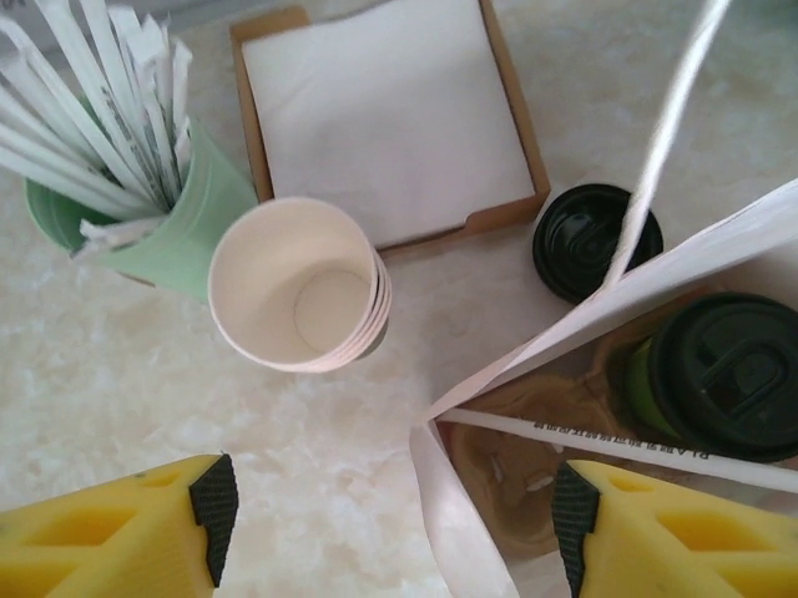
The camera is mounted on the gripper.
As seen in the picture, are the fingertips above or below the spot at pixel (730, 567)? above
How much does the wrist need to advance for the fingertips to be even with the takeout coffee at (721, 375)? 13.6 centimeters
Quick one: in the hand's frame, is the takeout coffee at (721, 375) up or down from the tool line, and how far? down by 6.8 centimeters
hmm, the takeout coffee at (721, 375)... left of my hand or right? right
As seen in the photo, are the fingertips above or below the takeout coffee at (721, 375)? below
